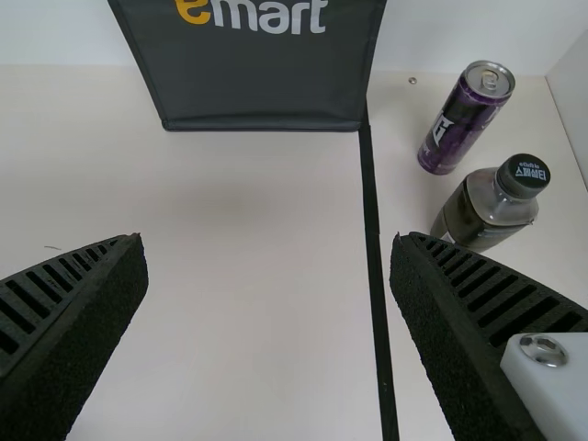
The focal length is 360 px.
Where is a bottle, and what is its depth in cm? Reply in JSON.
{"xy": [492, 204], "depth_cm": 34.3}
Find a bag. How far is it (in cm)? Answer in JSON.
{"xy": [227, 64], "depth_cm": 42.1}
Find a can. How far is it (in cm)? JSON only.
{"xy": [484, 86], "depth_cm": 38.2}
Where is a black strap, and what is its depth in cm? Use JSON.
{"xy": [366, 151], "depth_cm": 52.4}
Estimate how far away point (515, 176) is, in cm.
31.8
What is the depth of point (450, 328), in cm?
7.4
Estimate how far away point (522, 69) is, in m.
0.588
